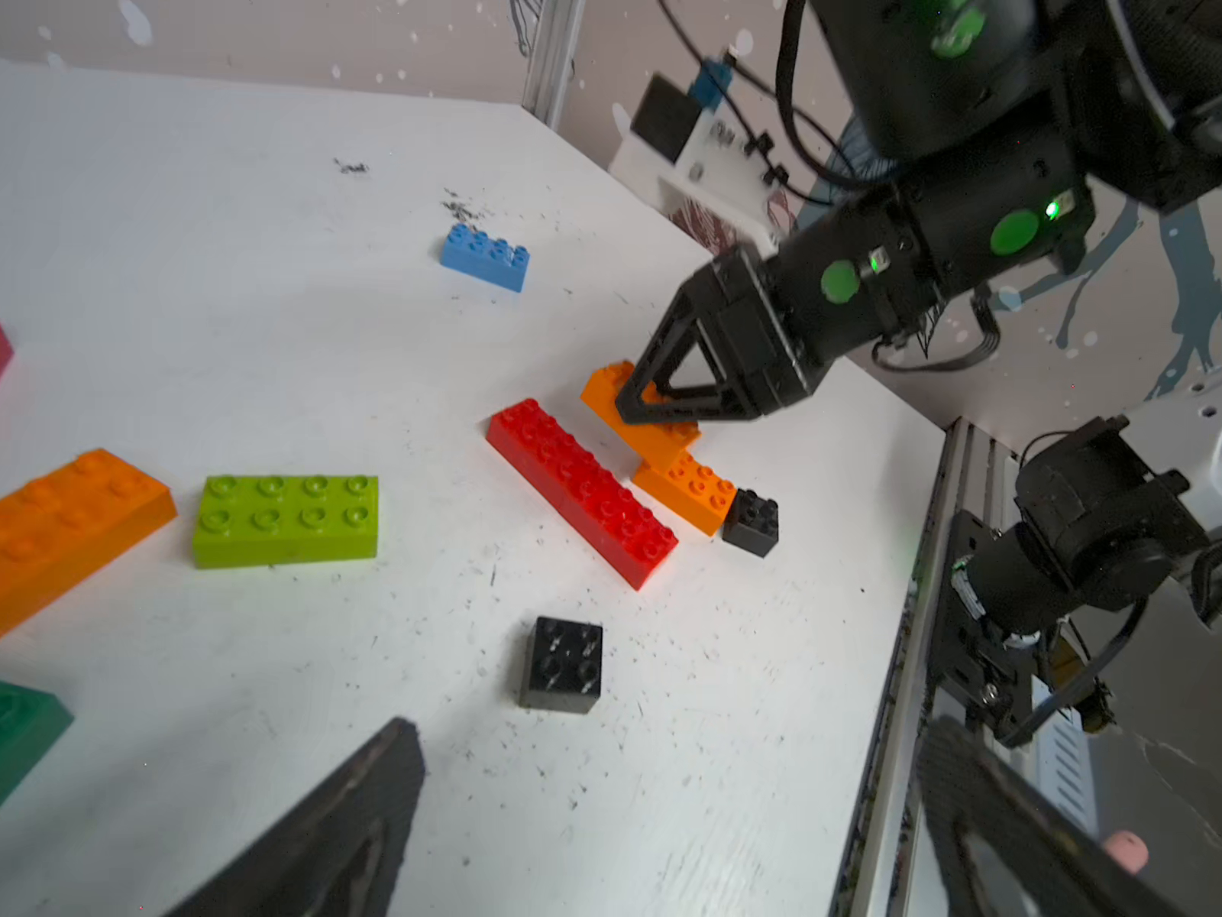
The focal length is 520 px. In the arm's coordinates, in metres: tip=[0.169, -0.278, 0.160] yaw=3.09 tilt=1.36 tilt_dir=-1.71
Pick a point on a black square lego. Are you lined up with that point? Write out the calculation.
Black square lego: pixel (561, 670)
Spot straight below the gripper: (512, 913)
Gap right in the image ≈ -0.001 m
Gap up in the image ≈ 0.070 m
Image right, in the arm's axes = (cos(yaw), sin(yaw)) = (cos(3.09), sin(3.09)) = (-0.999, 0.052)
Image up, in the arm's axes = (-sin(yaw), cos(yaw)) = (-0.052, -0.999)
Move = gap right × image right + gap up × image up = -0.001 × (-0.999, 0.052) + 0.070 × (-0.052, -0.999) = (-0.003, -0.070) m
Target = tip + move = (0.169, -0.278) + (-0.003, -0.070) = (0.166, -0.348) m
Length of the move = √((-0.003)² + (-0.070)²) = 0.070 m
Lined up (within 0.02 m)? 0.070 ≥ 0.02, so no
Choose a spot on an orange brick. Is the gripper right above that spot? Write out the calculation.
Orange brick: pixel (689, 488)
Spot straight below the gripper: (512, 913)
Gap right in the image ≈ 0.063 m
Gap up in the image ≈ 0.199 m
Image right, in the arm's axes = (cos(yaw), sin(yaw)) = (cos(3.09), sin(3.09)) = (-0.999, 0.052)
Image up, in the arm's axes = (-sin(yaw), cos(yaw)) = (-0.052, -0.999)
Move = gap right × image right + gap up × image up = 0.063 × (-0.999, 0.052) + 0.199 × (-0.052, -0.999) = (-0.073, -0.196) m
Target = tip + move = (0.169, -0.278) + (-0.073, -0.196) = (0.096, -0.474) m
Length of the move = √((-0.073)² + (-0.196)²) = 0.209 m
Lined up (within 0.02 m)? 0.209 ≥ 0.02, so no
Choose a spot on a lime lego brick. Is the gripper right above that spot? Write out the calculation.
Lime lego brick: pixel (266, 520)
Spot straight below the gripper: (512, 913)
Gap right in the image ≈ -0.133 m
Gap up in the image ≈ 0.104 m
Image right, in the arm's axes = (cos(yaw), sin(yaw)) = (cos(3.09), sin(3.09)) = (-0.999, 0.052)
Image up, in the arm's axes = (-sin(yaw), cos(yaw)) = (-0.052, -0.999)
Move = gap right × image right + gap up × image up = -0.133 × (-0.999, 0.052) + 0.104 × (-0.052, -0.999) = (0.127, -0.111) m
Target = tip + move = (0.169, -0.278) + (0.127, -0.111) = (0.296, -0.389) m
Length of the move = √(0.127² + (-0.111)²) = 0.169 m
Lined up (within 0.02 m)? 0.169 ≥ 0.02, so no
